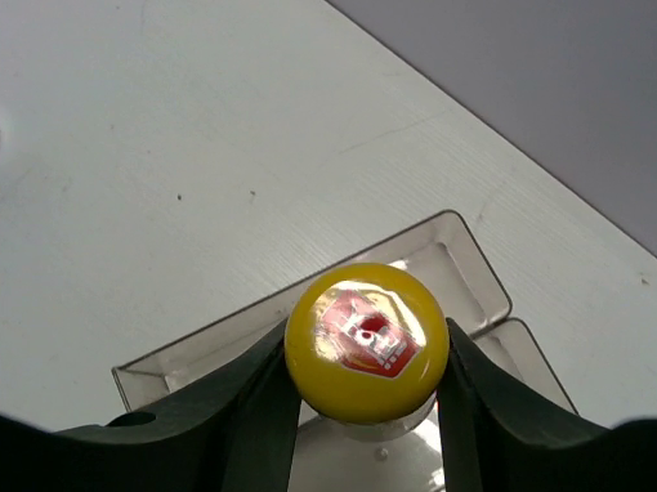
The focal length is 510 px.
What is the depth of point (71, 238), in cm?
36.9
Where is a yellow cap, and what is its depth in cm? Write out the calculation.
Position in the image: (365, 336)
Edges: (285, 343), (448, 343)
Span in pixels = 448 - 285 = 163 px
Real span ≈ 3.6 cm
Depth = focal length × real span / span in pixels = 510 × 3.6 / 163 = 11.3 cm
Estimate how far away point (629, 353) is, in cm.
36.9
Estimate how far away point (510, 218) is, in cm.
39.0
